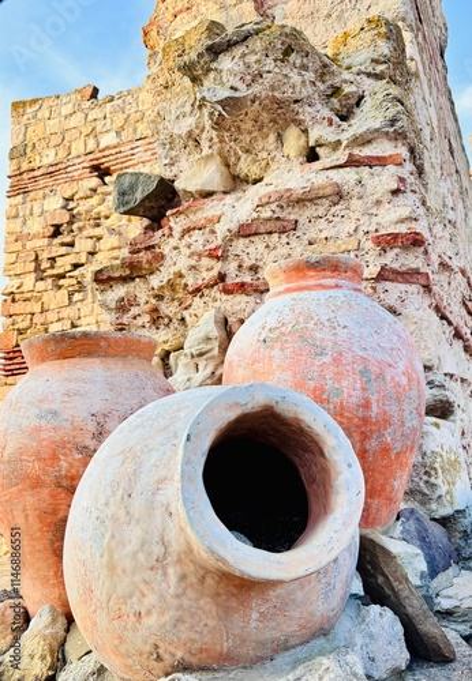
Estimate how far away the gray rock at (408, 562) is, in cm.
143.4
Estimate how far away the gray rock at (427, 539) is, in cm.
174.7
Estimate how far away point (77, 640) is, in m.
1.376
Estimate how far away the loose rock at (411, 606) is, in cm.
127.4
